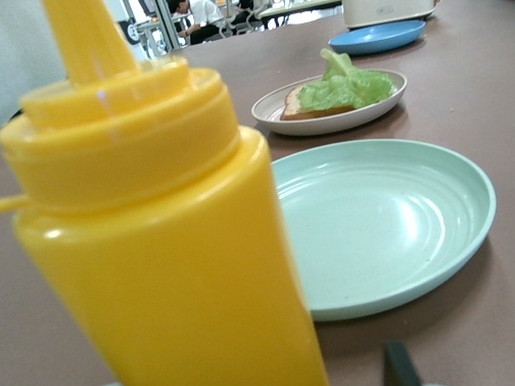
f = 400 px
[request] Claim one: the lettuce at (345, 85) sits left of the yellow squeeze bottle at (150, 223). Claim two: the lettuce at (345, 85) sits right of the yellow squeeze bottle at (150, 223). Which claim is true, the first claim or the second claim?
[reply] The second claim
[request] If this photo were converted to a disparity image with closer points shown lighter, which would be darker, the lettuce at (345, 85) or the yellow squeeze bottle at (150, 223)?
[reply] The lettuce
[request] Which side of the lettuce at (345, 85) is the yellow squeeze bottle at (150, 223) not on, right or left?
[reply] Right
